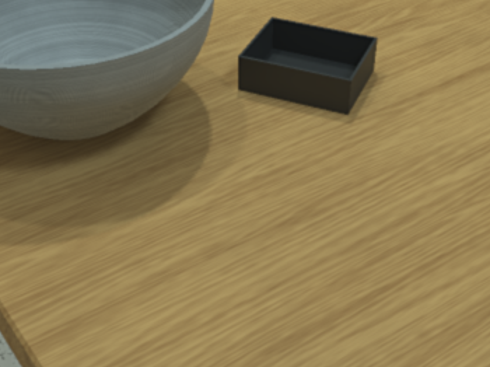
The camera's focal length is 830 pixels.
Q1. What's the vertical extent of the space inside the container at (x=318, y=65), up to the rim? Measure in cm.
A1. About 2.4 centimeters

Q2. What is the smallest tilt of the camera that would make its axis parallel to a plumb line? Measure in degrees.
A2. About 51 degrees

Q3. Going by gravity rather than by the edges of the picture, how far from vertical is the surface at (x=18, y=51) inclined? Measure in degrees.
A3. About 45 degrees

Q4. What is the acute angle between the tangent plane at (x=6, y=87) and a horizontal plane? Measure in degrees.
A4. About 80 degrees

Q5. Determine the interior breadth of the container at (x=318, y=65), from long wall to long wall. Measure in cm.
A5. About 5.6 centimeters

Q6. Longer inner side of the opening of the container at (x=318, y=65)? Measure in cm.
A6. About 7.2 centimeters

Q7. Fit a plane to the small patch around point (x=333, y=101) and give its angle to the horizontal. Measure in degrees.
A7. About 90 degrees

